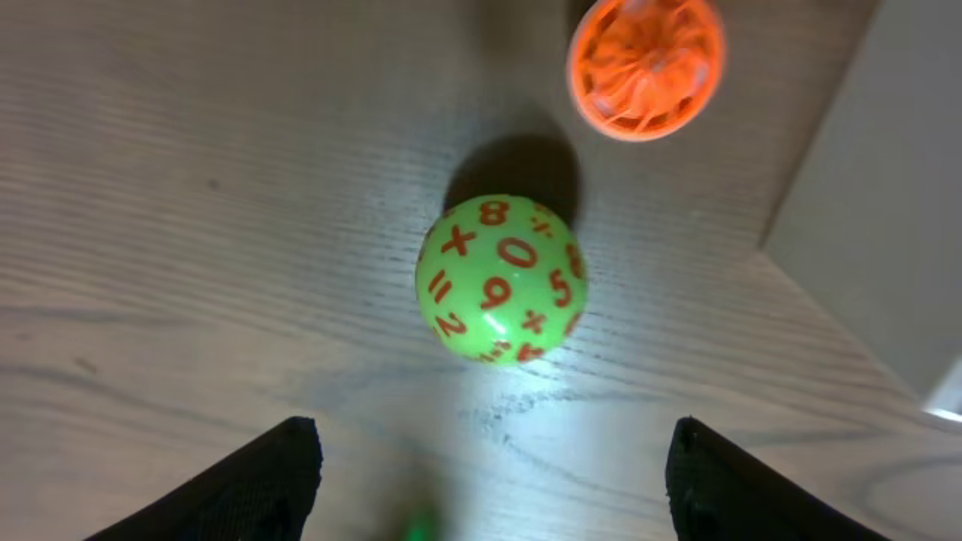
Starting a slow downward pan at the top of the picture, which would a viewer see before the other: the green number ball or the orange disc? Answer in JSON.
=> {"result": "the orange disc"}
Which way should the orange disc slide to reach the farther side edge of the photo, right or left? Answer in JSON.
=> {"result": "left"}
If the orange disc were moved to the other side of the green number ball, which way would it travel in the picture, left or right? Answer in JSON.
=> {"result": "left"}
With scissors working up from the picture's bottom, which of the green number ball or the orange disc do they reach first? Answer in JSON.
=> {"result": "the green number ball"}
